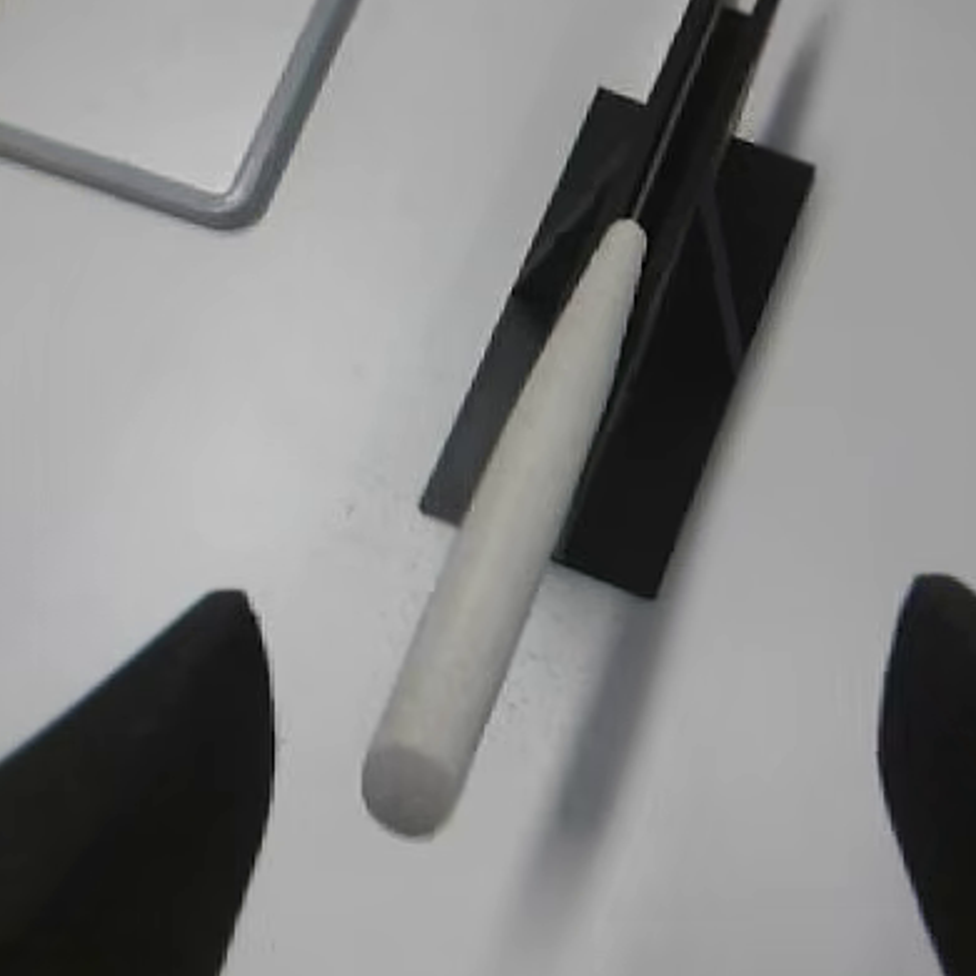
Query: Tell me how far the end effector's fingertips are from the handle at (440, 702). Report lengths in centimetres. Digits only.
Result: 10.6
